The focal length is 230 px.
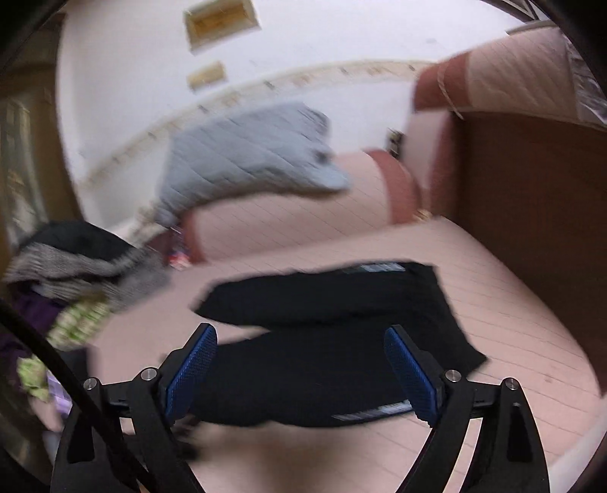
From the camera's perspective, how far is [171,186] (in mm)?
704

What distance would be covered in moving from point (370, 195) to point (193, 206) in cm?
59.2

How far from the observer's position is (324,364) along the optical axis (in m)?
0.299

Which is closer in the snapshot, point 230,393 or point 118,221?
point 230,393

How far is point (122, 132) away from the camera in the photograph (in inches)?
31.39

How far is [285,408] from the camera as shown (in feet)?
0.826

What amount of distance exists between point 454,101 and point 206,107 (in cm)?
92.7

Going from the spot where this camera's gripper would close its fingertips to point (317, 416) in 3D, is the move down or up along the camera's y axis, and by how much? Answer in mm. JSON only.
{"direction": "down", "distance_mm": 151}

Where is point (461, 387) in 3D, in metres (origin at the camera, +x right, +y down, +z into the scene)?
(0.059, 0.046, 0.061)

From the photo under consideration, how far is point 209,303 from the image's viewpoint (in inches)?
19.12

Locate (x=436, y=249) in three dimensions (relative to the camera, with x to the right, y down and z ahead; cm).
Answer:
(31.4, -2.8, 46.8)

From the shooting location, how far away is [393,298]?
1.186 ft

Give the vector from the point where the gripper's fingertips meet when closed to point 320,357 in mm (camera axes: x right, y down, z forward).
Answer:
(30, 99, 182)

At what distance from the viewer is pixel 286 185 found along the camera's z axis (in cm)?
66.3

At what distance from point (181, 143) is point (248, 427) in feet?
3.040

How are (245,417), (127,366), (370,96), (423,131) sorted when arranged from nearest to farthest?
(245,417)
(127,366)
(423,131)
(370,96)

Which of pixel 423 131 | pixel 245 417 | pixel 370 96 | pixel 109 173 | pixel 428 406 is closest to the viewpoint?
pixel 428 406

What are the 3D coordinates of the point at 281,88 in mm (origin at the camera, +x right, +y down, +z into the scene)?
(-70, -689, 741)

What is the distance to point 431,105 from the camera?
0.573 m

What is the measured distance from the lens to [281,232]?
0.724 meters

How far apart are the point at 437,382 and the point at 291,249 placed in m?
0.588

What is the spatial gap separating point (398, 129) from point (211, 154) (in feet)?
2.414

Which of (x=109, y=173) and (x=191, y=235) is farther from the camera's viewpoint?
(x=109, y=173)

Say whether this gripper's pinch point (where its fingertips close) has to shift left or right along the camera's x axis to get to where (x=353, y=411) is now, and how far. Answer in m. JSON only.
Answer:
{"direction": "right", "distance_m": 0.064}

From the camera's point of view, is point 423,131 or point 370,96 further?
point 370,96

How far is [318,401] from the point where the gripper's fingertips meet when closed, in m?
0.184

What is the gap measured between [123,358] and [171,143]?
816mm
